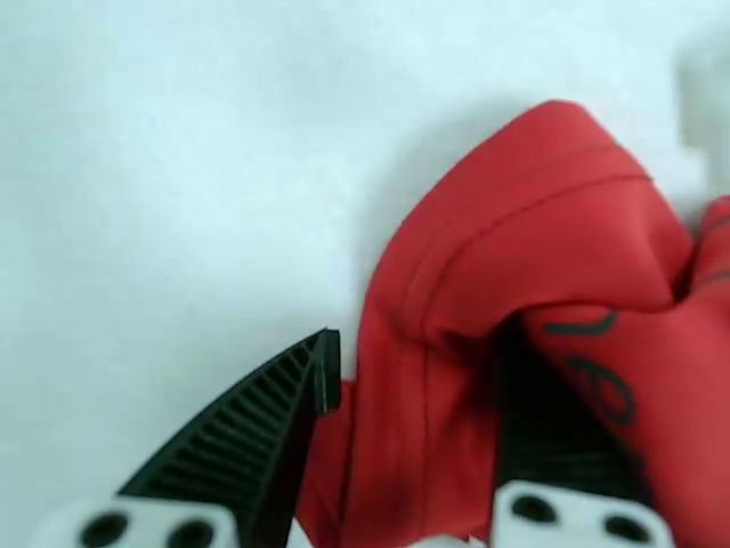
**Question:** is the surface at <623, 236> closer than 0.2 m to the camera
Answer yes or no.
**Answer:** yes

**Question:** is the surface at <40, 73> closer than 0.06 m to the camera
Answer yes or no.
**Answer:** no

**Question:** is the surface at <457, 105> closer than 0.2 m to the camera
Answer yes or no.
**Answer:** yes

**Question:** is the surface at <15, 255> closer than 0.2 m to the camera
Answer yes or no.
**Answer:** yes

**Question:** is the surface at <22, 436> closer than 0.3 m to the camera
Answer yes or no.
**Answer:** yes

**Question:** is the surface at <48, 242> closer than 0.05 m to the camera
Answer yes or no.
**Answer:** no

